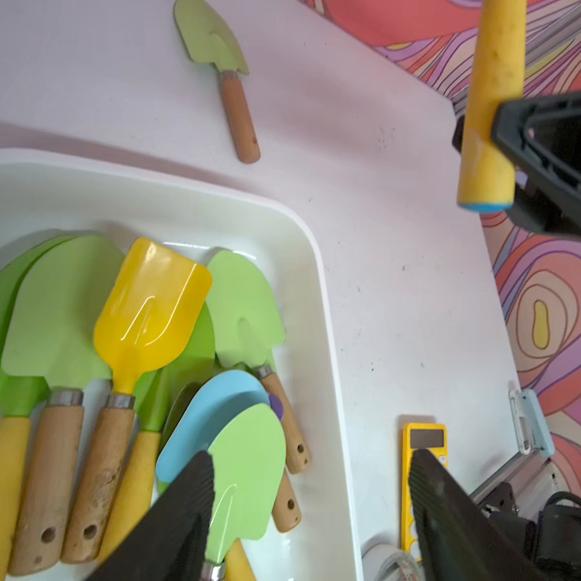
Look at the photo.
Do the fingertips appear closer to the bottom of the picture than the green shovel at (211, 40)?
Yes.

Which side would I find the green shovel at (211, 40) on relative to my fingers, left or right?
Left, that's it.

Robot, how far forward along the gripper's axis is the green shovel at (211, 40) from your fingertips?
I'd say 35.0 centimetres.

